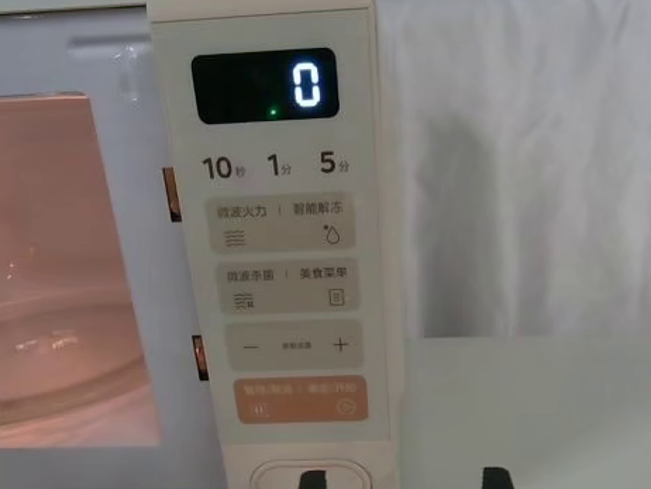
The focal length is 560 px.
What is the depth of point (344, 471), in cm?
25.8
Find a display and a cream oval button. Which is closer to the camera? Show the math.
Display: pixel (276, 83), depth ≈ 19.9 cm
Cream oval button: pixel (274, 481), depth ≈ 26.1 cm
Depths: 19.9 < 26.1
Answer: display
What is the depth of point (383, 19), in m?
0.498
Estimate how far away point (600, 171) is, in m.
0.536
